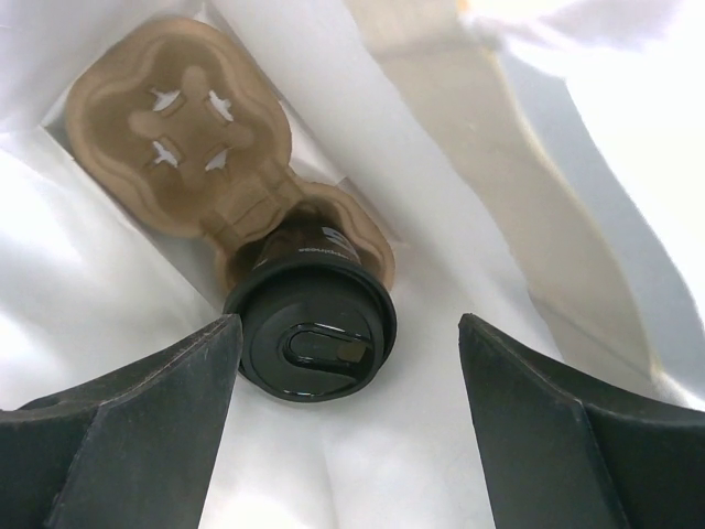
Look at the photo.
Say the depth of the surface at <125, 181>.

Approximately 27.7 centimetres.

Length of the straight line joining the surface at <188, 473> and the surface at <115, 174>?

Approximately 23.2 centimetres.

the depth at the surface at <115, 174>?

Approximately 27.4 centimetres.

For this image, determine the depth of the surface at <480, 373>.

Approximately 12.3 centimetres.

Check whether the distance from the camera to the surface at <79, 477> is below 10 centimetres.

Yes.

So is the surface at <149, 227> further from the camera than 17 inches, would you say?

No.

